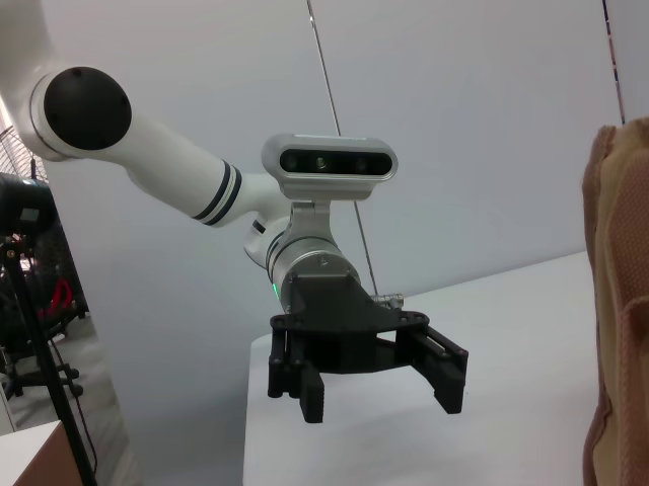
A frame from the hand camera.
| camera depth of point (x=174, y=252) | 83.8 cm. |
| point (x=17, y=401) depth | 340.6 cm. |
| distance from camera to point (x=23, y=405) | 331.7 cm. |
| depth at point (x=616, y=321) | 25.9 cm. |
